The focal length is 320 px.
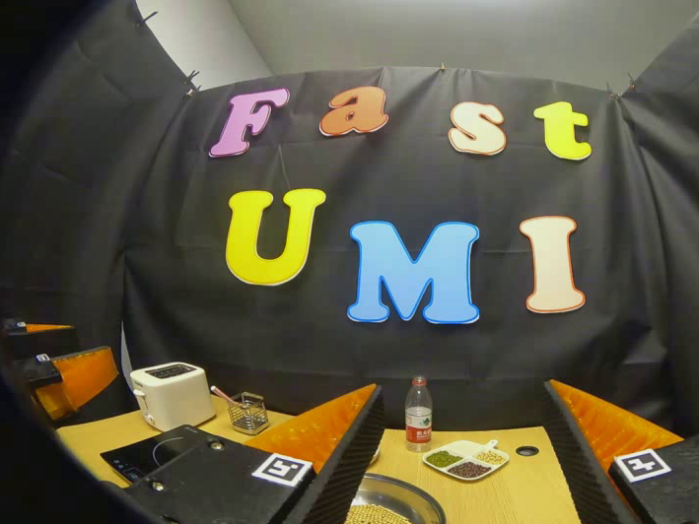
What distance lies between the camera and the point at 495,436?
2.046 feet

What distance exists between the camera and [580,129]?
771 millimetres

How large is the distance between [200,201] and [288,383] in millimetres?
741

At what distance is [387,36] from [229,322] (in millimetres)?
2319

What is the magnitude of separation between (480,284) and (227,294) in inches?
30.07

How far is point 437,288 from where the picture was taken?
0.799 metres

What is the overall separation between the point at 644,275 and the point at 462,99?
894 mm

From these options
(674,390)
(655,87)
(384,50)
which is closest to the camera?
(674,390)

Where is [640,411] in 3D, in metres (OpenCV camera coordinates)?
(0.738, 0.496, 0.492)

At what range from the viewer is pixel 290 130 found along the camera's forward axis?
41.52 inches

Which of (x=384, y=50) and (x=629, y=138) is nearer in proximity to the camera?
(x=629, y=138)

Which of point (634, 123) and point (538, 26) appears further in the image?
point (538, 26)

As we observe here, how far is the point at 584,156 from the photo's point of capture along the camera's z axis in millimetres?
744

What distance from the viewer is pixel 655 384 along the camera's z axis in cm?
47.9

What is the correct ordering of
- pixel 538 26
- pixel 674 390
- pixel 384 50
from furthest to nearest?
pixel 384 50
pixel 538 26
pixel 674 390

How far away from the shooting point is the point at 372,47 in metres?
1.943

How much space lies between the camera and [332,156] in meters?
0.983

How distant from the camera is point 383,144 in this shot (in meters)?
0.948

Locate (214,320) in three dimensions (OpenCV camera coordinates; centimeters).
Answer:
(-45.5, 20.6, 95.3)

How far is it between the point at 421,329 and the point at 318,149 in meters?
0.723

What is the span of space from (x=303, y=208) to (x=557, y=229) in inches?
29.56

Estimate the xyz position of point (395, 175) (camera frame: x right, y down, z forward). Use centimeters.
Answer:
(12.8, -29.2, 90.9)
